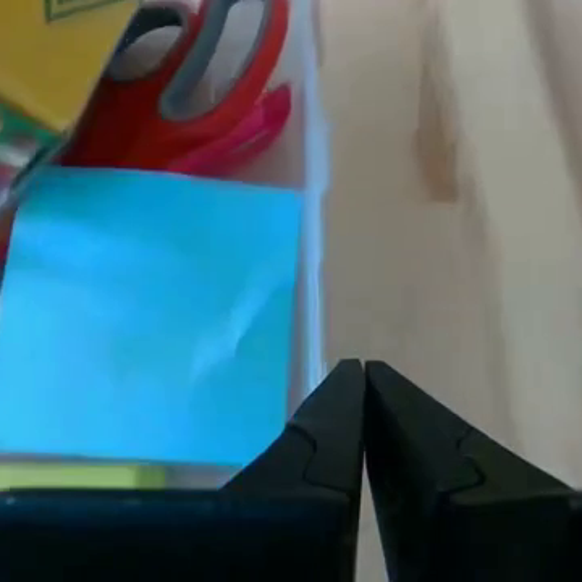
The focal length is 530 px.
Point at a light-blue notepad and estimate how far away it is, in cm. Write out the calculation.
Position in the image: (143, 361)
Endpoints: (1, 307), (291, 328)
Size in pixels = √((291 - 1)² + (328 - 307)²) = 291 px
Real size ≈ 7.4 cm
Depth = focal length · real size / size in pixels = 530 · 7.4 / 291 = 13.5 cm
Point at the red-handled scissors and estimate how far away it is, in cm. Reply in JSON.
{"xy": [143, 130], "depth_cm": 16.2}
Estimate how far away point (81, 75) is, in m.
0.118
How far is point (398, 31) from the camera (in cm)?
21.9
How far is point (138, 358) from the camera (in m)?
0.133
